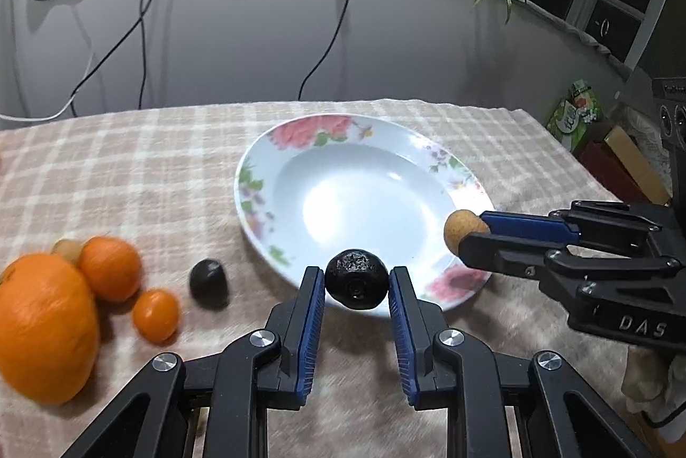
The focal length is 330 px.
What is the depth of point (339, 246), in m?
0.204
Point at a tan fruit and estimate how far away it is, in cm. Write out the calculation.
Location: (457, 230)
Opposite edges: (444, 241), (478, 216)
Size in the image = √((478 − 444)² + (241 − 216)²) = 42 px
True size ≈ 2.2 cm
Distance = focal length × true size ÷ size in the image = 330 × 2.2 ÷ 42 = 17.3 cm
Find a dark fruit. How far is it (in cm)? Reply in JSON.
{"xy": [210, 283], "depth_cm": 15.0}
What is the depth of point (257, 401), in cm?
6.1
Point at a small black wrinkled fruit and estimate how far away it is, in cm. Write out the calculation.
Location: (357, 278)
Opposite edges: (344, 306), (370, 253)
Size in the image = √((370 − 344)² + (306 − 253)²) = 59 px
True size ≈ 2.3 cm
Distance = focal length × true size ÷ size in the image = 330 × 2.3 ÷ 59 = 12.9 cm
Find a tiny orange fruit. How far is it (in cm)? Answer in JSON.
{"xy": [155, 315], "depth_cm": 12.8}
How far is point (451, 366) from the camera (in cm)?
7.3
